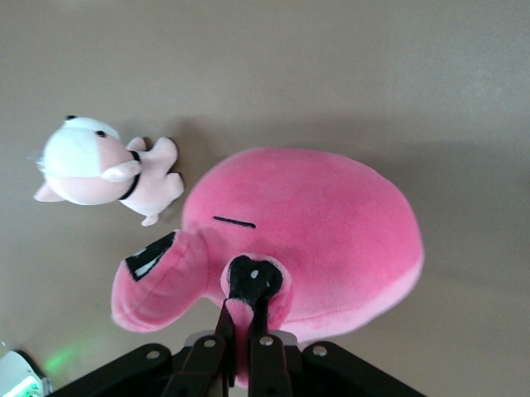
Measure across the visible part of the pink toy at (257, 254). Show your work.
Actual size ≈ 13.5 cm
Edge pixels: (214, 167), (301, 341)
Size in pixels = √((301 - 214)² + (341 - 167)²) = 195 px
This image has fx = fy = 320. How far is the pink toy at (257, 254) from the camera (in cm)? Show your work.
Depth = focal length · actual size / size in pixels = 320 · 13.5 / 195 = 22.2 cm
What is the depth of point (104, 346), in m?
0.751
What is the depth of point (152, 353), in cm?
10.8
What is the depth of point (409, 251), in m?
0.214
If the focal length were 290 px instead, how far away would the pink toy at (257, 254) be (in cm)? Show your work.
Depth = focal length · actual size / size in pixels = 290 · 13.5 / 195 = 20.1 cm
